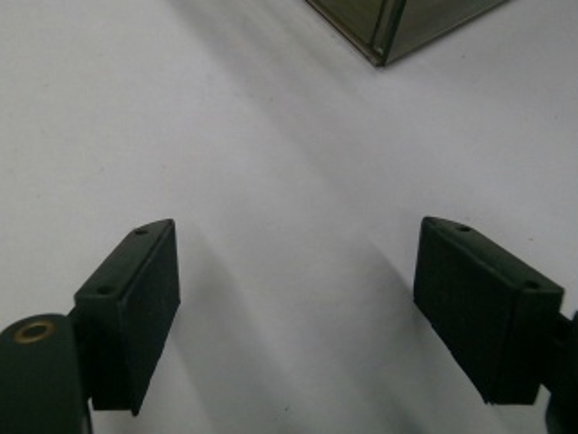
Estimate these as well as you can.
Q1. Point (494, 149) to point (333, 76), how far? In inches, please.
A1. roughly 2.4 in

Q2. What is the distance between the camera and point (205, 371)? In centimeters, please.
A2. That's 10.1 cm.

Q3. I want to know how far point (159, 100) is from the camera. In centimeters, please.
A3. About 13.7 cm from the camera.

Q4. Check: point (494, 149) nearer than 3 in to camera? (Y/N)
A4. N

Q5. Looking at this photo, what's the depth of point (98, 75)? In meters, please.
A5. Estimated at 0.141 m.

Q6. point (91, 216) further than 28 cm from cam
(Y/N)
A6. N

